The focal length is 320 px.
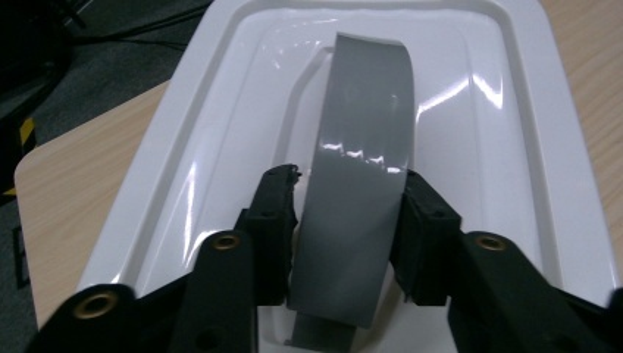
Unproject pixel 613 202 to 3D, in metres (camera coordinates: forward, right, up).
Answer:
(0.234, 0.223, -0.019)

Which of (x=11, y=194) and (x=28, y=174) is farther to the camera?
(x=11, y=194)

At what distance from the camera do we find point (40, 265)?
0.845 feet

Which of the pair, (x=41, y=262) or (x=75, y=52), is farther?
(x=75, y=52)

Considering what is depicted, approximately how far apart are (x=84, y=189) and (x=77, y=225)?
0.115 ft

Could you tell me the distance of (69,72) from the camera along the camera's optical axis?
1308 millimetres

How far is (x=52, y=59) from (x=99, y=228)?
142.1 centimetres

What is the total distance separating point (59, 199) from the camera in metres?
0.28

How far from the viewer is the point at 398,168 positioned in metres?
0.09

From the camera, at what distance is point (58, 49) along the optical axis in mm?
1272

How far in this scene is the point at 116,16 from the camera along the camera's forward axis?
4.756 ft

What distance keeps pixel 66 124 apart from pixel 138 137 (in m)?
1.16

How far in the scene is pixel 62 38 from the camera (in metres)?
1.32

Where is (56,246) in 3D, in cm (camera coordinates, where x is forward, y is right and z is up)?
(26.4, -21.3, -5.8)

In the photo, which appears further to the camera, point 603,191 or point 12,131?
point 12,131

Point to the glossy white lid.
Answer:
(221, 146)

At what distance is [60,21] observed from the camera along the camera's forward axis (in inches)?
53.89

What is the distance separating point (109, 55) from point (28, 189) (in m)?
1.31
